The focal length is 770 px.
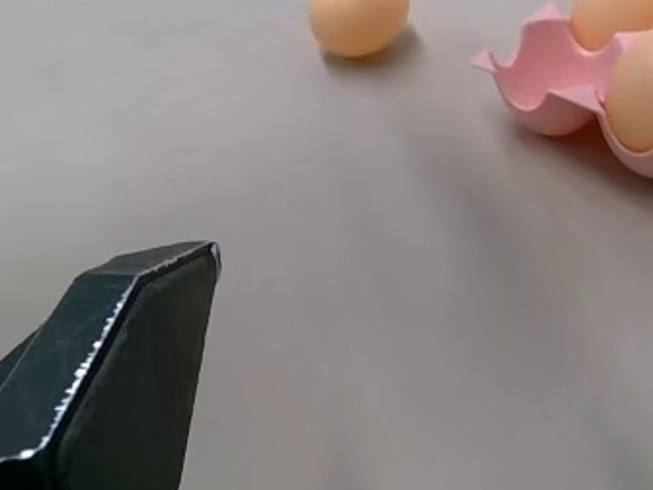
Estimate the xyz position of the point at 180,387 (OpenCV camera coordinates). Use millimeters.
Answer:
(-16, 16, 88)

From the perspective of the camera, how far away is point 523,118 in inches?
11.35

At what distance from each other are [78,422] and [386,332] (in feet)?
0.582

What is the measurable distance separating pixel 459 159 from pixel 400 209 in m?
0.036

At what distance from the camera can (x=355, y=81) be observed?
333 mm

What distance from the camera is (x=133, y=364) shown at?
0.073 m

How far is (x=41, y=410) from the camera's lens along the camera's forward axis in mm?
63

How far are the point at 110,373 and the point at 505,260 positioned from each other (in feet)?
0.661

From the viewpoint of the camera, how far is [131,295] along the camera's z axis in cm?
7.6

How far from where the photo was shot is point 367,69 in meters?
0.340

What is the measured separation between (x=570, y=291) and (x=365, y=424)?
8.1 cm

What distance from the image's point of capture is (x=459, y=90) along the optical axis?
0.323m

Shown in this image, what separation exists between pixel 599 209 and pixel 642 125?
0.034 m

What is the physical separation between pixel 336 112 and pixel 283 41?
6.0cm

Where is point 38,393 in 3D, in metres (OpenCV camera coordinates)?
(-0.023, 0.012, 0.065)

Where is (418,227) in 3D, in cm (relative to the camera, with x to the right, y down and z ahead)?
(3.2, -0.6, 26.8)

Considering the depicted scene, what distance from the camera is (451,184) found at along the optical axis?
28.2 centimetres

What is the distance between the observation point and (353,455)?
0.207 metres
